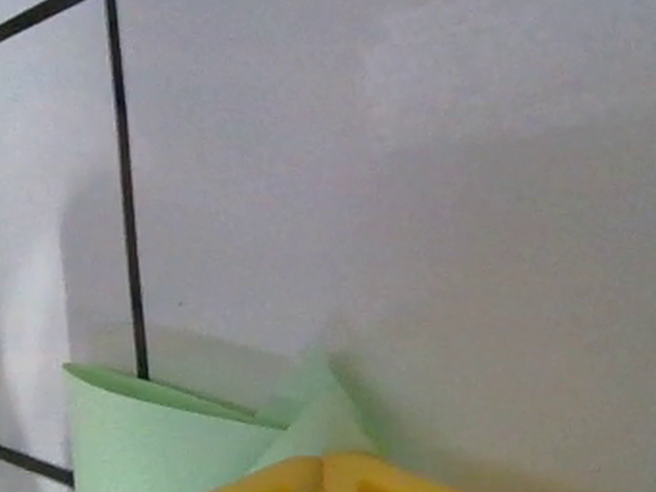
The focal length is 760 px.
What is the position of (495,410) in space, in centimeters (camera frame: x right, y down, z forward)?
(2.0, 2.0, 9.2)

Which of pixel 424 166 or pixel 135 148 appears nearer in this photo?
pixel 424 166

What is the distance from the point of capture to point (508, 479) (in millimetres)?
92

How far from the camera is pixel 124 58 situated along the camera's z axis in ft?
0.45

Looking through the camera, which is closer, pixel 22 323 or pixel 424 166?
pixel 424 166

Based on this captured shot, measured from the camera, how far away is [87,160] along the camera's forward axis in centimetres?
14.9

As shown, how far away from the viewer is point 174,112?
0.13 metres

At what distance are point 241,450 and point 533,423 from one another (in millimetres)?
49

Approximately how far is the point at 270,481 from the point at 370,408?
0.99 inches

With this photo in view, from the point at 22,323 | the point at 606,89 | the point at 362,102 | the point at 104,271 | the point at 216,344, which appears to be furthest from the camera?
the point at 22,323

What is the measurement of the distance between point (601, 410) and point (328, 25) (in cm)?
6.0

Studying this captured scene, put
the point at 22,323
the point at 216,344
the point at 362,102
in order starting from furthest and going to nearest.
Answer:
the point at 22,323
the point at 216,344
the point at 362,102

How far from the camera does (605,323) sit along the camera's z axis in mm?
82

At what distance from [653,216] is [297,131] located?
0.05 m

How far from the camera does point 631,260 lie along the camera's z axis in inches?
3.12

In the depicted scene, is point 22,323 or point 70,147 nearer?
point 70,147

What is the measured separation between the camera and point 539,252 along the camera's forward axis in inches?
3.39

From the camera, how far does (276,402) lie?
11.8 cm

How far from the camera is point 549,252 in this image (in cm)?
8.5

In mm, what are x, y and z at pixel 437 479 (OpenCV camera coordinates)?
(14, 30, 99)

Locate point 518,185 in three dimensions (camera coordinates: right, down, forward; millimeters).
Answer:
(22, -7, 87)

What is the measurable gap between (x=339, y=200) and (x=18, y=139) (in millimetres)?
96

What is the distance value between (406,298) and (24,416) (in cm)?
11.8
